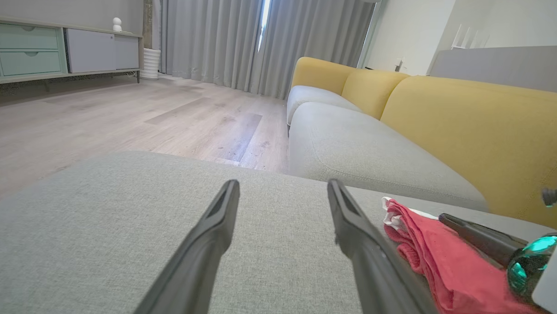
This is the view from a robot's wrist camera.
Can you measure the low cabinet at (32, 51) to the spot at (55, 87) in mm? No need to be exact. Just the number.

526

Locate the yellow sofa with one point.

(471, 130)

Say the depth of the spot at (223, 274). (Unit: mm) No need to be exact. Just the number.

200

